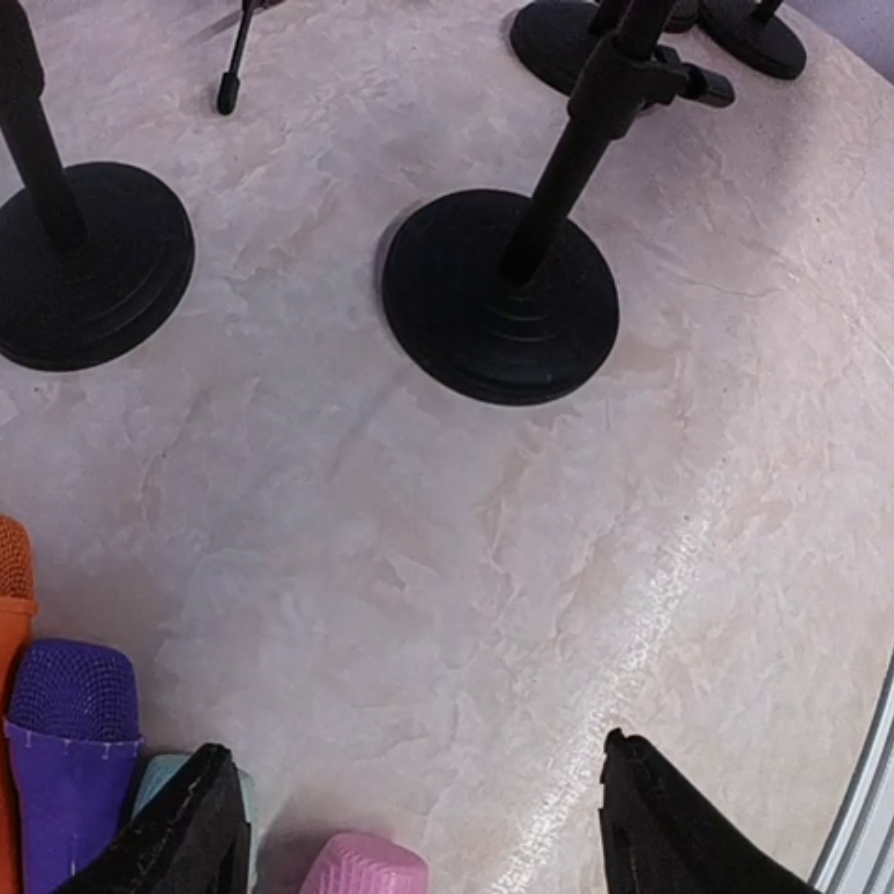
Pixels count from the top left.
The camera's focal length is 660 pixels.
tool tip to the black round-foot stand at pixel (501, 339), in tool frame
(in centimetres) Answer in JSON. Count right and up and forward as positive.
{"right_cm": 3.7, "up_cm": 0.7, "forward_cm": 20.7}
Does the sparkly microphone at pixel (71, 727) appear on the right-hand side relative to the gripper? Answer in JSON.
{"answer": false}
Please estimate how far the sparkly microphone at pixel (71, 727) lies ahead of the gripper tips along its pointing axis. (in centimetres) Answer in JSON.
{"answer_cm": 5.4}
